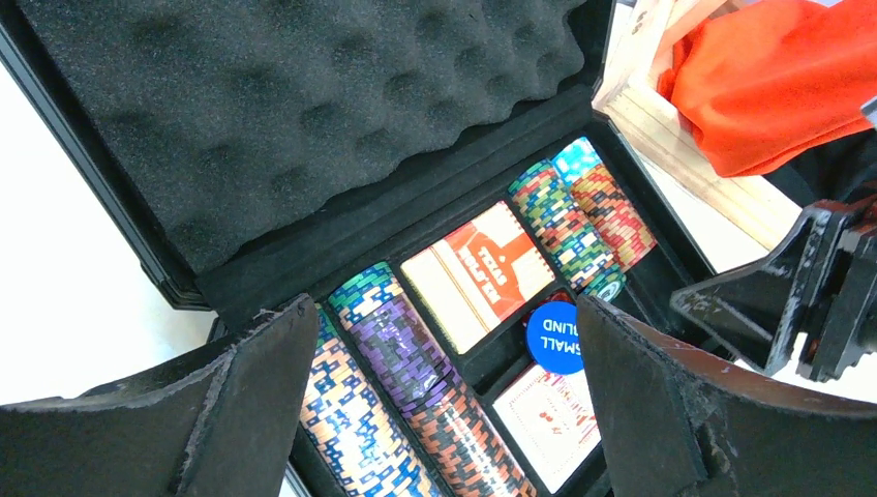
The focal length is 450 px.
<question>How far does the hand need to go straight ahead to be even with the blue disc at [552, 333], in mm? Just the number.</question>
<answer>66</answer>
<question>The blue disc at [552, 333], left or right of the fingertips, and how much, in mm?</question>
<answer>right 71</answer>
